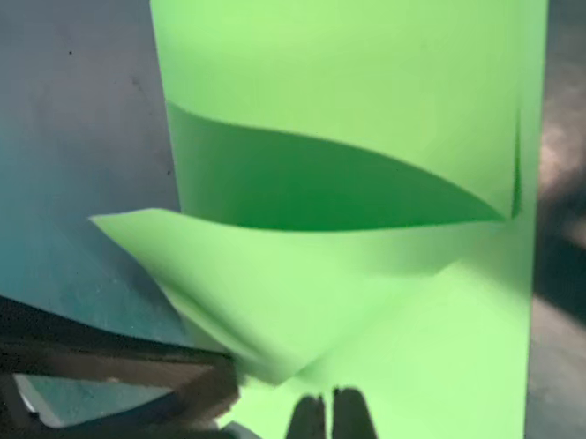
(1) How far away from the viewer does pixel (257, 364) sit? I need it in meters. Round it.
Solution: 0.18
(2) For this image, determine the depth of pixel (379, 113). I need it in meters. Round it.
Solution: 0.11
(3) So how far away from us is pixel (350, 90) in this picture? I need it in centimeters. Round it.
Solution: 12
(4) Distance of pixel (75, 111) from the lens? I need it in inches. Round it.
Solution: 8
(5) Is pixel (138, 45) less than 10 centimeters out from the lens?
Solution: no
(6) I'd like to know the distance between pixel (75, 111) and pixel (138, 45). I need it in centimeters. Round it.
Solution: 6
